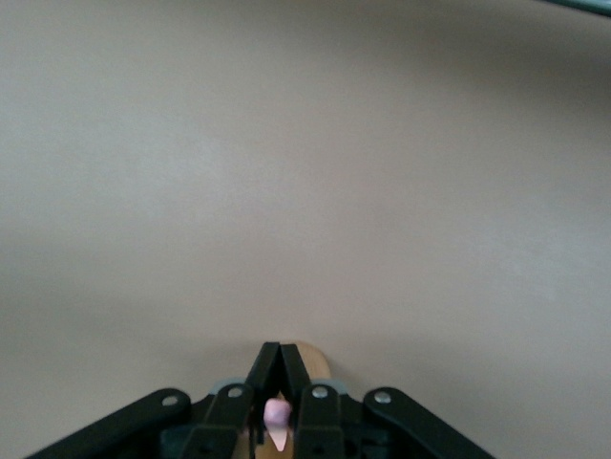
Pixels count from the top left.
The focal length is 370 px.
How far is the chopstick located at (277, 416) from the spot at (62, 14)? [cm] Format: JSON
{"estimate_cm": 50.6}

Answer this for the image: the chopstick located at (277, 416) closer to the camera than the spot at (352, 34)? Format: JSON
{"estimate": true}

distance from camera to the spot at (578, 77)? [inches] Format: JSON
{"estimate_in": 15.8}

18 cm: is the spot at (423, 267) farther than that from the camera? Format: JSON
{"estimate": true}

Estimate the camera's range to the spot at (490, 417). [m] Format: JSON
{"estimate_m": 0.395}

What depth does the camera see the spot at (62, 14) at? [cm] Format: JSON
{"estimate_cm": 41.6}

